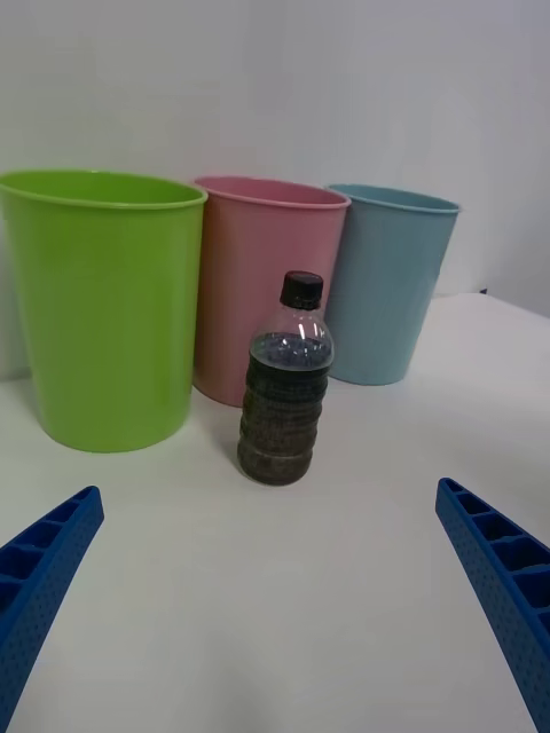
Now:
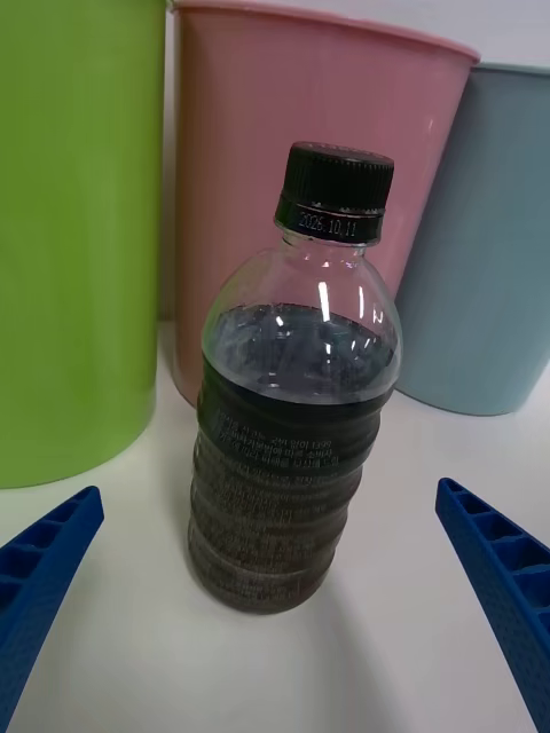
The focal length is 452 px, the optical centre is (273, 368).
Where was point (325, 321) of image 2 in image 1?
[303, 339]
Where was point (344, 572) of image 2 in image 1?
[318, 464]
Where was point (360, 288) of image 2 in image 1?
[314, 325]
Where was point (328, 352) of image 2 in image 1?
[306, 351]
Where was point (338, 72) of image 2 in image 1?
[288, 226]
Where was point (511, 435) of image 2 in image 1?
[399, 394]
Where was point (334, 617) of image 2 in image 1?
[317, 481]
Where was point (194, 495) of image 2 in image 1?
[246, 428]
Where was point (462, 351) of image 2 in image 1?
[364, 348]
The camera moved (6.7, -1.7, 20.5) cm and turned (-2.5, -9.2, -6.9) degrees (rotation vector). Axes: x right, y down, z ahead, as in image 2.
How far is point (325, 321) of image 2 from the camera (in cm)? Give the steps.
In image 1: (303, 339)
Lens distortion: small
With the camera's turn undone = (303, 339) rotated by (2.5, 9.2, 6.9) degrees = (382, 327)
Disparity in x = 382 - 325 = 57 px
Pixels from centre = 382 - 273 = 109 px
Depth = (focal length · move right - pixels from centre · move ahead) / disparity = (452 · 6.7 - 109 · 20.5) / 57 = (3028.4 - 2234.5) / 57 = 793.9 / 57 = 13.9 cm
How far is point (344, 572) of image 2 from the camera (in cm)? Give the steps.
In image 1: (318, 464)
Lens distortion: small
With the camera's turn undone = (318, 464) rotated by (2.5, 9.2, 6.9) degrees = (381, 455)
Disparity in y = 455 - 572 = -117 px
Pixels from centre = 455 - 368 = 87 px
Depth = (focal length · move down - pixels from centre · move ahead) / disparity = (452 · (-1.7) - 87 · 20.5) / (-117) = (-768.4 - 1783.5) / (-117) = -2551.9 / (-117) = 21.8 cm
